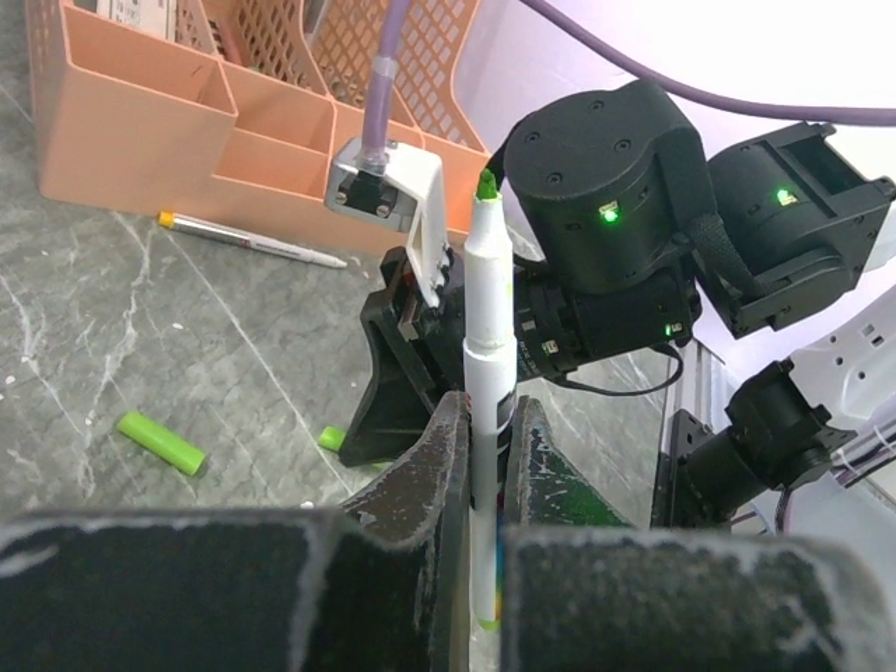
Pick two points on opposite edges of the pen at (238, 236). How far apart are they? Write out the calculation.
Real size ≈ 12.6 cm
Edges: (158, 217), (344, 263)
Apparent size = sqrt((344 - 158)^2 + (263 - 217)^2) = 192 px
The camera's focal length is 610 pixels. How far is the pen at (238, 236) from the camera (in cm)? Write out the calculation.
Distance from the camera = focal length * real size / apparent size = 610 * 12.6 / 192 = 40.0 cm
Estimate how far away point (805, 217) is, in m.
0.258
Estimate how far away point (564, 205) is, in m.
0.213
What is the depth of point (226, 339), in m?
0.361
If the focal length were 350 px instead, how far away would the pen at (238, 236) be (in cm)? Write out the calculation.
Distance from the camera = focal length * real size / apparent size = 350 * 12.6 / 192 = 23.0 cm
